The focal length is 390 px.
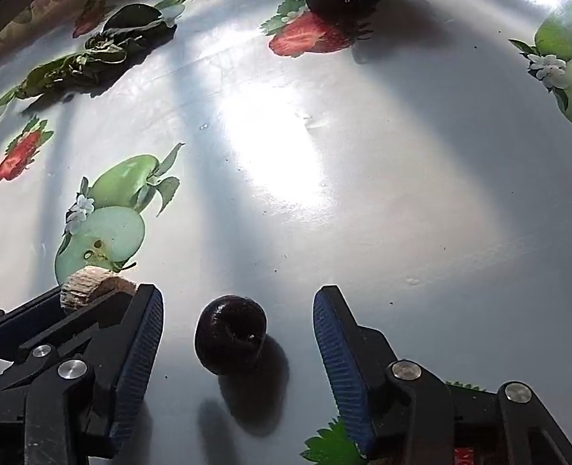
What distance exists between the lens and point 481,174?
5.39 inches

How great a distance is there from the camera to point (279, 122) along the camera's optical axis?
0.618 ft

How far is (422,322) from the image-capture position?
0.389 feet

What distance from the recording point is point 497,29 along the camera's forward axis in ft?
0.564

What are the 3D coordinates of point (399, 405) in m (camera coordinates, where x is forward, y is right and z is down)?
(0.075, 0.025, 0.037)

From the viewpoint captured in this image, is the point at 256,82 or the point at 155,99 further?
the point at 155,99

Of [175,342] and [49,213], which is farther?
[49,213]

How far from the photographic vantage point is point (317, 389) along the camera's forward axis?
4.65 inches

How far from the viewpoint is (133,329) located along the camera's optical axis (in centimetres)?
9.4

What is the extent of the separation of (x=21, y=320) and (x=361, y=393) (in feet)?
0.432

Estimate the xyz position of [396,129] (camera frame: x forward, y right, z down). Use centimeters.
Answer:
(16.2, 4.9, -4.4)

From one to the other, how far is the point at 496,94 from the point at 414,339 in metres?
0.115

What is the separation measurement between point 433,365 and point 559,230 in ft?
0.214

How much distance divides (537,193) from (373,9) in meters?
0.161

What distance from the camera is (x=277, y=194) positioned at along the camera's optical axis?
16.5 centimetres

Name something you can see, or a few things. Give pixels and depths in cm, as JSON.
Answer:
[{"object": "pale cut chunk", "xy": [89, 288], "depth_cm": 14.4}, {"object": "dark round fruit", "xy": [230, 334], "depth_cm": 11.9}]

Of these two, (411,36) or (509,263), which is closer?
(509,263)

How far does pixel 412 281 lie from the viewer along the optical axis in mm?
127
